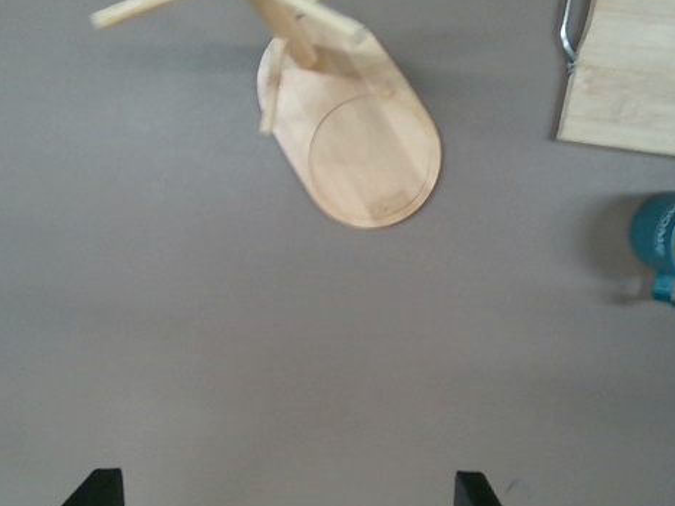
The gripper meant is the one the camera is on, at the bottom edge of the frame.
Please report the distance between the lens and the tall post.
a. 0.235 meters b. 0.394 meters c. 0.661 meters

b. 0.394 meters

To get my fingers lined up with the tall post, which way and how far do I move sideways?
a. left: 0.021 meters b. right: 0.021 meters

a. left: 0.021 meters

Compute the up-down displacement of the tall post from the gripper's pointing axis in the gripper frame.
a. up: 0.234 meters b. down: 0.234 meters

a. up: 0.234 meters

